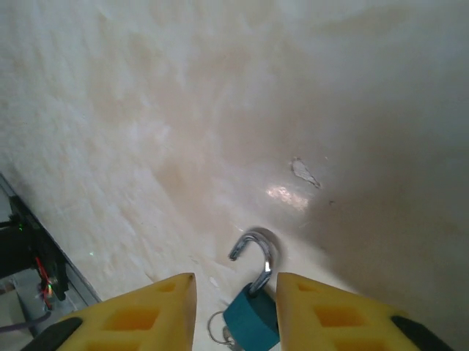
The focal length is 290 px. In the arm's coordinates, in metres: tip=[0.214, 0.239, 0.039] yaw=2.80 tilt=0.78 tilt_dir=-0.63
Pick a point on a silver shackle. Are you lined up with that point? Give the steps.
Silver shackle: at (268, 259)
Spot straight below the gripper: (282, 256)
Error right in the image ≈ -0.005 m
Error up in the image ≈ -0.003 m
Image right, in the arm's axes = (cos(yaw), sin(yaw)) = (cos(2.80), sin(2.80)) = (-0.942, 0.335)
Image up, in the arm's axes = (-sin(yaw), cos(yaw)) = (-0.335, -0.942)
Move = error right × image right + error up × image up = -0.005 × (-0.942, 0.335) + (-0.003) × (-0.335, -0.942) = (0.006, 0.001) m
New position = tip + move = (0.214, 0.239) + (0.006, 0.001) = (0.220, 0.240) m
Length of the move = √(0.006² + 0.001²) = 0.006 m
Lined up (within 0.02 m)? 0.006 < 0.02, so yes
